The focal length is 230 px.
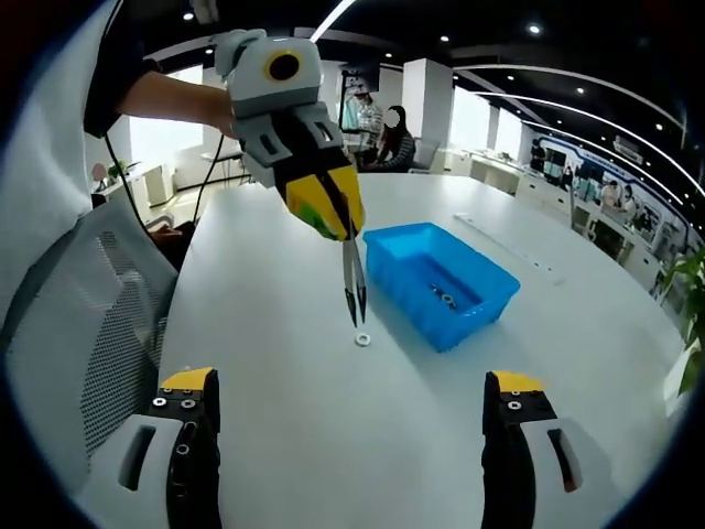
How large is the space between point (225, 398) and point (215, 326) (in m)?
0.086

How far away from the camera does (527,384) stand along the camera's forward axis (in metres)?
0.075

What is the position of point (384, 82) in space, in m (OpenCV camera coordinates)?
(0.596, -3.597, 3.385)

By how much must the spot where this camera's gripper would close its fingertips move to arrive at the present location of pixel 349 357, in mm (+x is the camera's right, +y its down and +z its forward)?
(-8, 17, 71)

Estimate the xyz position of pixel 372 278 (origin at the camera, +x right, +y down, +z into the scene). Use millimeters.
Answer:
(24, 11, 292)

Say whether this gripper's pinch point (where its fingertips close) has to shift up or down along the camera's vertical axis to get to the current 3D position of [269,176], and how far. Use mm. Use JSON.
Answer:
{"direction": "up", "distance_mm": 124}

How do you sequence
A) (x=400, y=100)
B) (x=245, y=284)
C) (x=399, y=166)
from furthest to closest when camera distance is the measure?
(x=400, y=100) > (x=399, y=166) > (x=245, y=284)

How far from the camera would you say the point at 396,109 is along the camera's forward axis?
5.668 ft

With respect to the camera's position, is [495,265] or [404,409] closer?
[404,409]

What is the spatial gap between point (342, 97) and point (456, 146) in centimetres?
351.7

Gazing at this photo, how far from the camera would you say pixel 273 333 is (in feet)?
0.697

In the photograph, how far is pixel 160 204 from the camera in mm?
2852

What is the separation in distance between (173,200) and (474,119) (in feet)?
20.474

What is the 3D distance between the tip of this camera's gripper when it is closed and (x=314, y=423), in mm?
64

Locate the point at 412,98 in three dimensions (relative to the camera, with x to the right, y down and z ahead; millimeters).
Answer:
(1078, -3142, 3351)

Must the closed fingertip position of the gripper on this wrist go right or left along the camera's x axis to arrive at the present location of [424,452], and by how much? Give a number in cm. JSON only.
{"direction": "right", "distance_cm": 4.7}

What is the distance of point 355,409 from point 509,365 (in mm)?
159

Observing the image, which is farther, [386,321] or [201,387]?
[386,321]

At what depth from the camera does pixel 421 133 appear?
3529mm

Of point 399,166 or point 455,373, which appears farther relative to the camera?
point 399,166

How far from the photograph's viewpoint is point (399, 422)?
5.72 inches

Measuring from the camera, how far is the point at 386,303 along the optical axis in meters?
0.257

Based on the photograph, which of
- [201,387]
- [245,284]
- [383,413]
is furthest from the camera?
[245,284]

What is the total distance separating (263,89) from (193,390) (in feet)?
0.634

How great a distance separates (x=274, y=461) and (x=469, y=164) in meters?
3.363

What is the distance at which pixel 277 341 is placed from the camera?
0.206 m

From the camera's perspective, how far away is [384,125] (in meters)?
1.867
